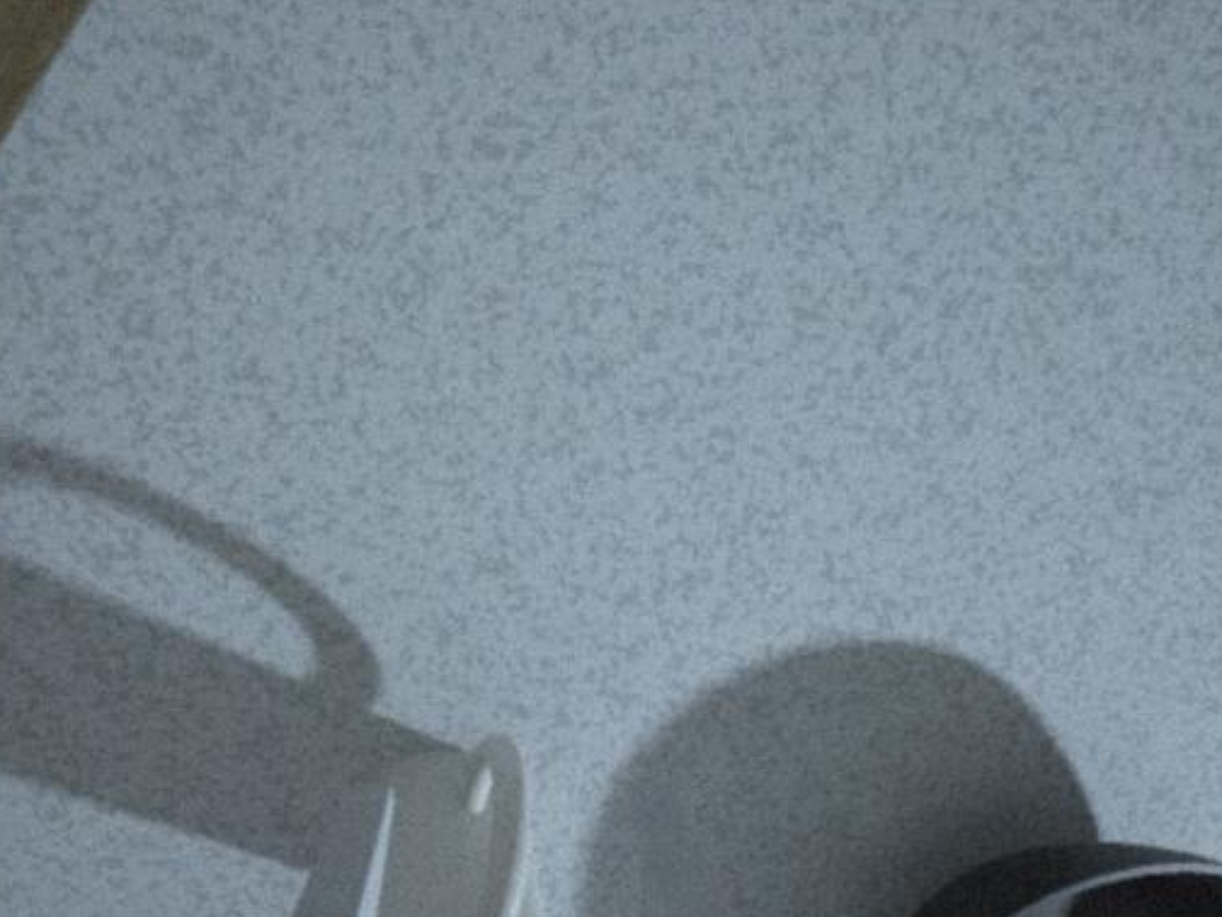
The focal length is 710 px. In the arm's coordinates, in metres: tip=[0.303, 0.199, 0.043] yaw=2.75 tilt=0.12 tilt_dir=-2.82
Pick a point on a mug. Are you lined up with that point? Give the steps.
Mug: pixel (447, 889)
Spot straight below the gripper: (471, 502)
Error right in the image ≈ -0.011 m
Error up in the image ≈ -0.091 m
Image right, in the arm's axes = (cos(yaw), sin(yaw)) = (cos(2.75), sin(2.75)) = (-0.924, 0.382)
Image up, in the arm's axes = (-sin(yaw), cos(yaw)) = (-0.382, -0.924)
Move = error right * image right + error up * image up = -0.011 * (-0.924, 0.382) + (-0.091) * (-0.382, -0.924) = (0.045, 0.080) m
Target = tip + move = (0.303, 0.199) + (0.045, 0.080) = (0.348, 0.279) m
Distance to move = sqrt(0.045^2 + 0.080^2) = 0.092 m
Lined up (within 0.02 m)? 0.092 >= 0.02, so no
